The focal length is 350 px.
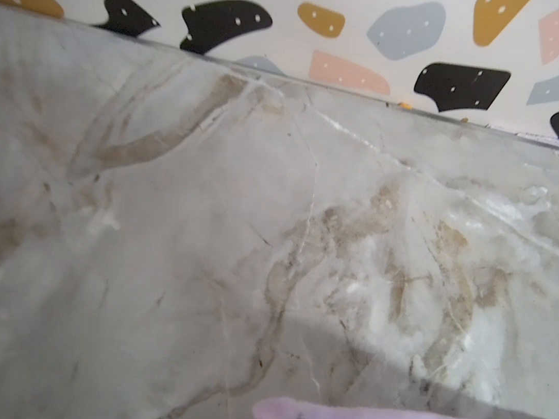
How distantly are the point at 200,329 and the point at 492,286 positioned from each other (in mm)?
150

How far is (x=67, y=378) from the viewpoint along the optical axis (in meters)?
0.122

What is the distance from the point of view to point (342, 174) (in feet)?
0.599

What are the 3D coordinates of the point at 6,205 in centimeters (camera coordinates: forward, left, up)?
(14.2, 10.8, 0.1)

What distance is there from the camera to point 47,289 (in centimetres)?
13.3

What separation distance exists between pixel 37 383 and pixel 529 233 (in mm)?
246

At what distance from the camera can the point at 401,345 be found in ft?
0.503

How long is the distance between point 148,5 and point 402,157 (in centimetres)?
15.5

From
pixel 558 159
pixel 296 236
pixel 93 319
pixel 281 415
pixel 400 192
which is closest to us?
pixel 281 415

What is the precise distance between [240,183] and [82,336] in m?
0.088

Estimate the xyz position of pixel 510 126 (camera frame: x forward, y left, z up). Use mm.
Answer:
(250, -165, 54)

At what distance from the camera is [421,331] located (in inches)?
6.22

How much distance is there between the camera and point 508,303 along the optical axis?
17.4cm

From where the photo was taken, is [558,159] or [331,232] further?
[558,159]

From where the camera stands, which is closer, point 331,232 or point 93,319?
point 93,319

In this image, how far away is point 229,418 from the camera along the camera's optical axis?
12.8cm

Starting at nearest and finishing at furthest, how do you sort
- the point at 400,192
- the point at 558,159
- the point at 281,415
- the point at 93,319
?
the point at 281,415 < the point at 93,319 < the point at 400,192 < the point at 558,159

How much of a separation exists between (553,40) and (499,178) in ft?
0.237

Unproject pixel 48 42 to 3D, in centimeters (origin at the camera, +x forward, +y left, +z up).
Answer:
(17.5, 10.9, 7.2)

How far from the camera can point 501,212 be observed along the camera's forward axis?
19.7 centimetres

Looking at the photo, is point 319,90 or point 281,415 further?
point 319,90

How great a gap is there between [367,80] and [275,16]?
0.068 m

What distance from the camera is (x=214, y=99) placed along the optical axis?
0.183 meters
